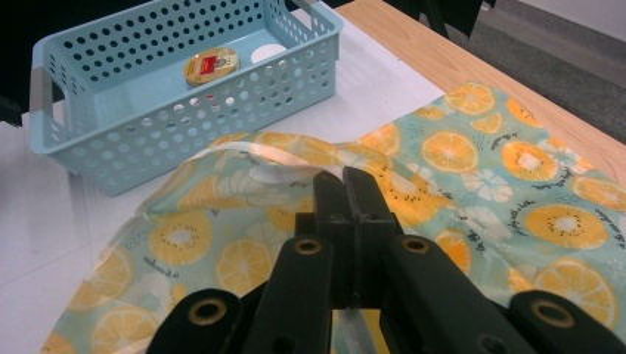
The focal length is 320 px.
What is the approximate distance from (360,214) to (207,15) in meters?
0.442

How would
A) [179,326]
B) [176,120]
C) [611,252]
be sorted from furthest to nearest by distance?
[176,120] > [611,252] > [179,326]

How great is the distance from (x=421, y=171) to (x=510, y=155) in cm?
8.5

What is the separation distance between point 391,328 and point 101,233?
316mm

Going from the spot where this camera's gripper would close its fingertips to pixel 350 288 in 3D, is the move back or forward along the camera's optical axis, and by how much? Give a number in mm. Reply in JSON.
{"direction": "back", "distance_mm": 30}

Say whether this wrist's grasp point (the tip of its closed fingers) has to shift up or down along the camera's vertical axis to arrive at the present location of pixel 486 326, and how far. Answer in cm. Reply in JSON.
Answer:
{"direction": "down", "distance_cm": 1.7}

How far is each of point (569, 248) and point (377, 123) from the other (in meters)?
0.196

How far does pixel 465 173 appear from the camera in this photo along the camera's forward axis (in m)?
0.283

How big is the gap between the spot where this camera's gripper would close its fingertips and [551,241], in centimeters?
19.8

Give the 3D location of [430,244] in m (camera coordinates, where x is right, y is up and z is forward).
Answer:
(0.027, -0.015, 0.073)

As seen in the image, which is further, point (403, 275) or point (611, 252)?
point (611, 252)

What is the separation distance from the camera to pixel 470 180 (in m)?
0.278

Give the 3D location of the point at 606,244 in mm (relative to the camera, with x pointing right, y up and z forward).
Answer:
(200, -46, 217)

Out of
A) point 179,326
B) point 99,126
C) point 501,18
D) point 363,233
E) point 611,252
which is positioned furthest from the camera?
point 501,18

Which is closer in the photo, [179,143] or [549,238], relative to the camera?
[549,238]

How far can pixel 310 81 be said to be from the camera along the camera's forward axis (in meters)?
0.339

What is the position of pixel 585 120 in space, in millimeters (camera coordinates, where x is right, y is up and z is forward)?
(944, 195, 1101)

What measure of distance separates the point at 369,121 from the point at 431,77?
4.81 inches

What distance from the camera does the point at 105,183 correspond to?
30.4 centimetres

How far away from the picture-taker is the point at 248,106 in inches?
12.73

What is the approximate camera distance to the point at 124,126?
0.879 feet

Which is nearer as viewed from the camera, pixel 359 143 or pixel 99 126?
pixel 359 143

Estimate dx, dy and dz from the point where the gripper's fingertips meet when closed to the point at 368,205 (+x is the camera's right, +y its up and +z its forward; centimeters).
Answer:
(0.6, -0.1, -2.7)

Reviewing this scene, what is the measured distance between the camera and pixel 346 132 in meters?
0.340

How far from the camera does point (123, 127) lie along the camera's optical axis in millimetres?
269

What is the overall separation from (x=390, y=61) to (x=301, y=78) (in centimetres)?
13.7

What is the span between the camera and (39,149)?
0.834 feet
